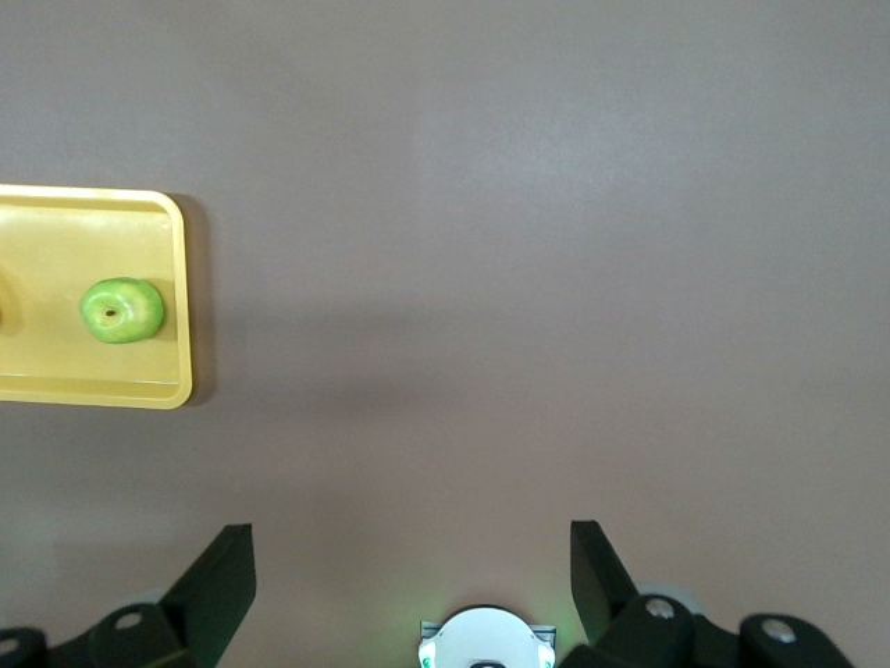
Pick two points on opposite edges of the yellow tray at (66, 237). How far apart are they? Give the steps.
Real span ≈ 26.5 cm
Edge pixels: (95, 189), (95, 404)
Apparent span = 404 - 189 = 215 px
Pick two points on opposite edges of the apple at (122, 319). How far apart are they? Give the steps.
Real span ≈ 7.6 cm
Edge pixels: (122, 277), (122, 343)
Apparent span = 343 - 277 = 66 px
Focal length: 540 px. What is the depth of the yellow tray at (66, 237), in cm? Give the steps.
Distance from the camera = focal length · real span / apparent span = 540 · 26.5 / 215 = 66.6 cm
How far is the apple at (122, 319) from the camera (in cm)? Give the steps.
Distance from the camera = focal length · real span / apparent span = 540 · 7.6 / 66 = 62.2 cm
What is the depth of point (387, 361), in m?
0.675
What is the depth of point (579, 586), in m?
0.136
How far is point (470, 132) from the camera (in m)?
0.613
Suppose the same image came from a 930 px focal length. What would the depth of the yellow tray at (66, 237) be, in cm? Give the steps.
Distance from the camera = focal length · real span / apparent span = 930 · 26.5 / 215 = 114.6 cm
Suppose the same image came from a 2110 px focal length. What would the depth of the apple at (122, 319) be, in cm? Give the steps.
Distance from the camera = focal length · real span / apparent span = 2110 · 7.6 / 66 = 243.0 cm
